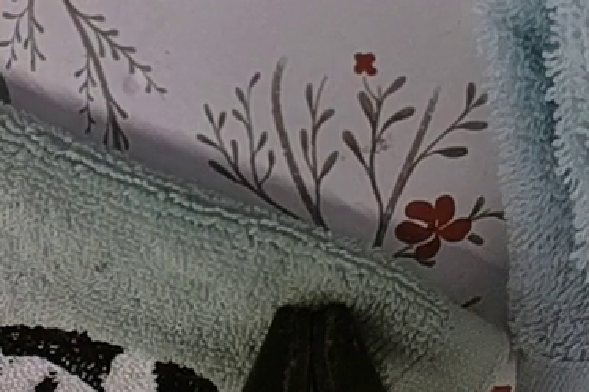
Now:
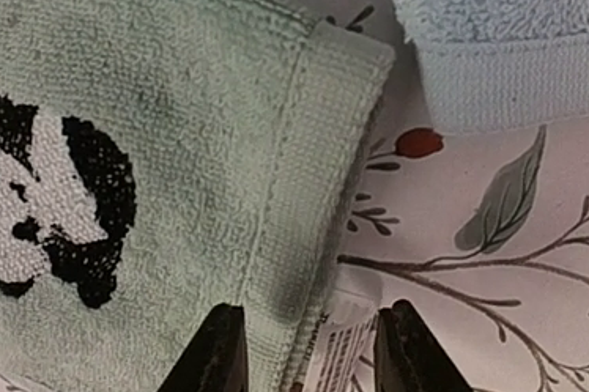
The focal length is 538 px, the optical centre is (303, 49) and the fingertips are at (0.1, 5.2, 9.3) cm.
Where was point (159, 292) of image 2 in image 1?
out of view
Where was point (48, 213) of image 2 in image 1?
out of view
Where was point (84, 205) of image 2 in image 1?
out of view
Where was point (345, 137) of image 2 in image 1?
out of view
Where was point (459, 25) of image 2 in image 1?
[571, 349]
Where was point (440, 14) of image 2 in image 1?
[557, 341]
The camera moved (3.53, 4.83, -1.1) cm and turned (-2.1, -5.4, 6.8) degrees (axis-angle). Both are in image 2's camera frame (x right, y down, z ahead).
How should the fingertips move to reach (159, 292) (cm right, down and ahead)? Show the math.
Match in image 1: out of view, so can't triangulate
Estimated depth ≈ 11.0 cm
Right of the camera ≈ -3.2 cm
Down from the camera ≈ 5.5 cm
Offset = (right, down, depth) - fingertips = (-3.2, 5.5, 11.0) - (0.1, 5.2, 9.3) = (-3.3, 0.3, 1.7) cm
Would closing now pinch that exact spot? maybe
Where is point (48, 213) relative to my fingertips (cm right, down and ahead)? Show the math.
Match in image 1: out of view, so can't triangulate
Estimated depth ≈ 11.0 cm
Right of the camera ≈ -5.9 cm
Down from the camera ≈ 3.8 cm
Offset = (right, down, depth) - fingertips = (-5.9, 3.8, 11.0) - (0.1, 5.2, 9.3) = (-6.0, -1.4, 1.7) cm
Would closing now pinch that exact spot? no
